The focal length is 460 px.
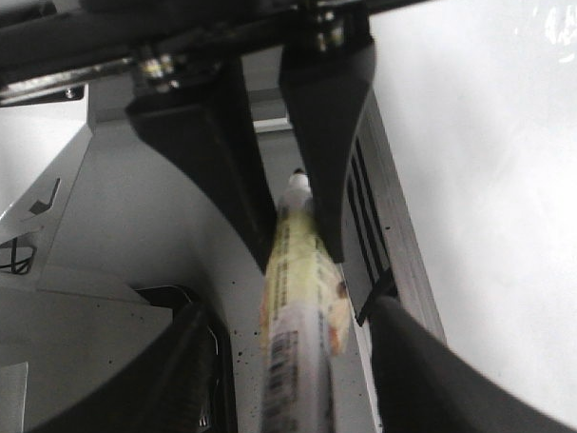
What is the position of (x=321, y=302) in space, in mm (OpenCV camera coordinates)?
(9, 22, 120)

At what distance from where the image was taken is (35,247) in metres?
0.54

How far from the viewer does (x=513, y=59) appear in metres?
0.25

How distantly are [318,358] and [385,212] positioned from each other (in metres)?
0.20

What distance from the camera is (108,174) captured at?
123.3 centimetres

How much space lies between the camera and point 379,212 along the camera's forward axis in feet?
0.96

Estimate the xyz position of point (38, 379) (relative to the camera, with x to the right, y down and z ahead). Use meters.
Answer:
(-0.284, 0.184, 0.540)

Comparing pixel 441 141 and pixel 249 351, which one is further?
pixel 249 351

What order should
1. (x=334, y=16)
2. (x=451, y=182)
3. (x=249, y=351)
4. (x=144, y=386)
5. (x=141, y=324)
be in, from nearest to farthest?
(x=144, y=386), (x=334, y=16), (x=451, y=182), (x=141, y=324), (x=249, y=351)

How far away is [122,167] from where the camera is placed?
1.24 meters

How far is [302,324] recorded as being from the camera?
11.0 cm

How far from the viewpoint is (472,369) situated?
3.22 inches

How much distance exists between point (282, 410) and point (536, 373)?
0.568 ft

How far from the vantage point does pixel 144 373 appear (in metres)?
0.08

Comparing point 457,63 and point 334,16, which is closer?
point 334,16

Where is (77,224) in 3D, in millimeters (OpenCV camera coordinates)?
(-527, 19, 1177)

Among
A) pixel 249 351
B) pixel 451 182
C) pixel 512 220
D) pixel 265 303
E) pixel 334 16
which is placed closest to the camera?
pixel 334 16

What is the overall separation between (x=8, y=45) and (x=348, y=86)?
3.25 inches

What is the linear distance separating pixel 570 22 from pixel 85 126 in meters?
0.43

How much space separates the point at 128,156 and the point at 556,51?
46.08 inches

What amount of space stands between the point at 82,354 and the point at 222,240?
566mm

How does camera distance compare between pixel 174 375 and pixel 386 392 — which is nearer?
pixel 174 375

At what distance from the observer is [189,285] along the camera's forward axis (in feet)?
3.65
